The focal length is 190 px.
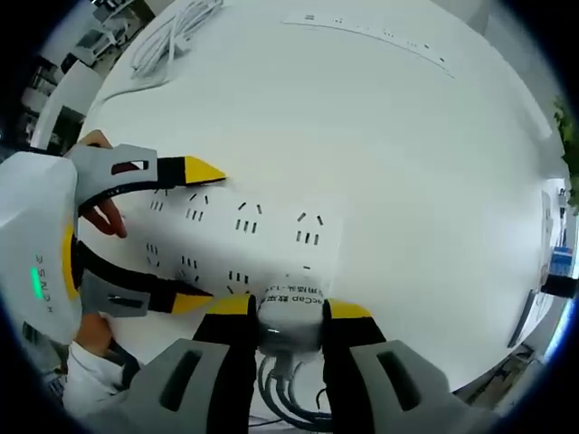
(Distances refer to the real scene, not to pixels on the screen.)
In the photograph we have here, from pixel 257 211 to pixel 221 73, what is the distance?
18.9 centimetres

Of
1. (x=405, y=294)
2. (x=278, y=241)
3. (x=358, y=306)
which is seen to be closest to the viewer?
(x=358, y=306)

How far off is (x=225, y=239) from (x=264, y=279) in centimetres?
4.3

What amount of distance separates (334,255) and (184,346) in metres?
0.113

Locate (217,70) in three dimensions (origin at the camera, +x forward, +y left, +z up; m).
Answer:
(0.179, 0.092, 0.189)

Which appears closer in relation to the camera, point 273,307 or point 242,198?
point 273,307

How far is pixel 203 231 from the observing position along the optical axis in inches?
5.69

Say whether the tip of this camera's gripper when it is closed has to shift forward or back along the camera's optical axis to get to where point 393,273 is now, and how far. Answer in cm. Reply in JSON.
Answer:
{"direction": "forward", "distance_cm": 3.3}

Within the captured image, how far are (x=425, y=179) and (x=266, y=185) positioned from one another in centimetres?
16.5

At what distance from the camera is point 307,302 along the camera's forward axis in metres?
0.098

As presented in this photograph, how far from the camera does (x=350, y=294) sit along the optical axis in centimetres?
16.4

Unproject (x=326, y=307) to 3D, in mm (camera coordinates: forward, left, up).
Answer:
(97, -21, -51)

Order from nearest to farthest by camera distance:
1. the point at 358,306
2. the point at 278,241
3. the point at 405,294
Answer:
the point at 358,306 < the point at 278,241 < the point at 405,294

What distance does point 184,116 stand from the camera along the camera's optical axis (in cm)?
18.0

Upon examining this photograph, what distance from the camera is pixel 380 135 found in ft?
0.544

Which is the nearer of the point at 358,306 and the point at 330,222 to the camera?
the point at 358,306

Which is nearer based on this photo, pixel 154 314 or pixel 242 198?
pixel 242 198

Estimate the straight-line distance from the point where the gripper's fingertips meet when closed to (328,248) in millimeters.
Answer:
38

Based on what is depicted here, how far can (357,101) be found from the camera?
16.8cm

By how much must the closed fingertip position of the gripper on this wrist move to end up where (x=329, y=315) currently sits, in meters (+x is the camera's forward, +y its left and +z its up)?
(-0.040, -0.010, 0.004)

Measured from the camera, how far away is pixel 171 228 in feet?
0.490

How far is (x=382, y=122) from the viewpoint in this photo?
0.166 m

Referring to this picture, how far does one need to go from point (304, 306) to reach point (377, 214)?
0.374ft

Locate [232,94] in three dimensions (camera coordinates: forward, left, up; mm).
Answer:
(177, 63, 137)

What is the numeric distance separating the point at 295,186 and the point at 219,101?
0.438 ft

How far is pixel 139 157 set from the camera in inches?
3.68

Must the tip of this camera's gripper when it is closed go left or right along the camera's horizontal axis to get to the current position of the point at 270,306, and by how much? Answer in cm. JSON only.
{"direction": "left", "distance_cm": 2.2}
